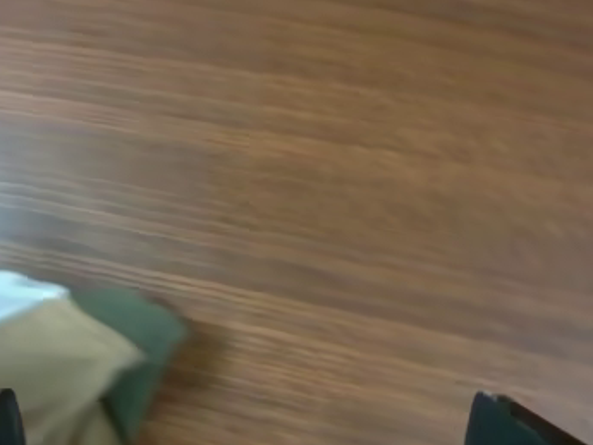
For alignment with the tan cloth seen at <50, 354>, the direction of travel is left.
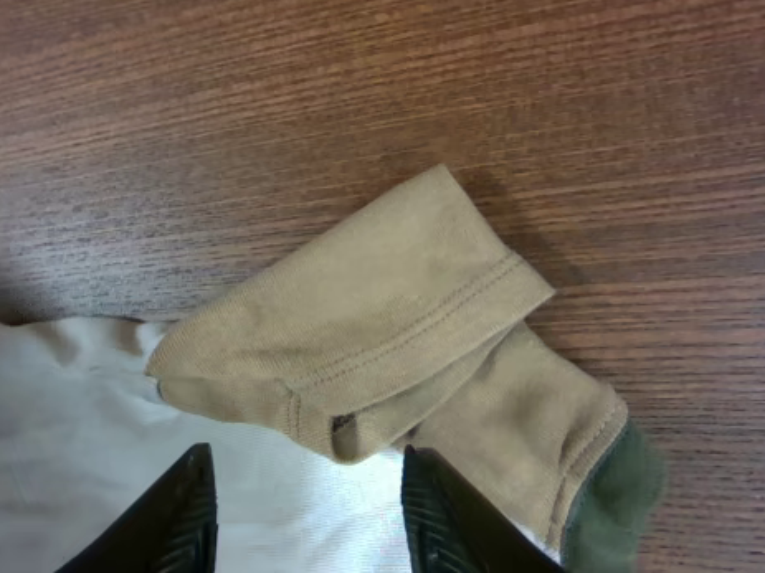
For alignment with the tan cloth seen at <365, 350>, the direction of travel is right.
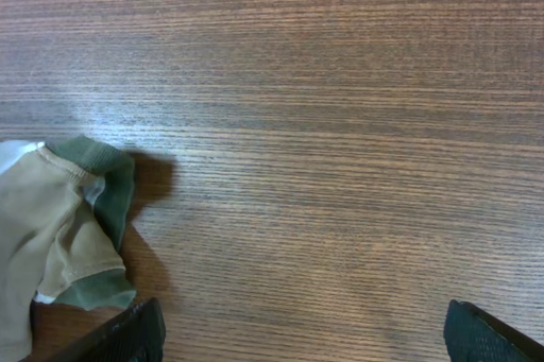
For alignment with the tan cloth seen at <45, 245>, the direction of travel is left.
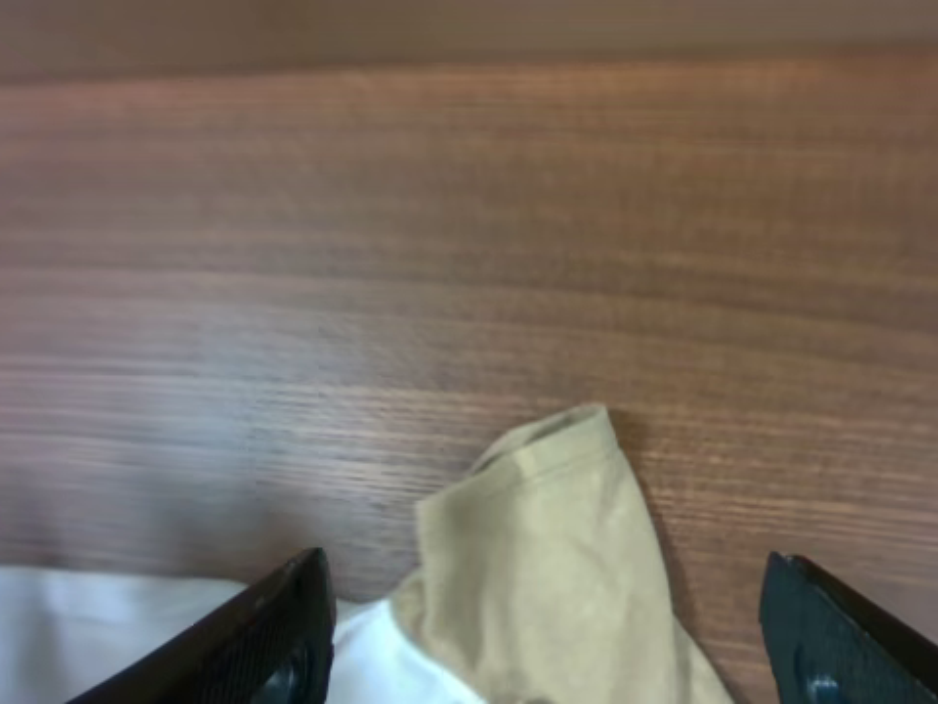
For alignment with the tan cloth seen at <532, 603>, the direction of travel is left.
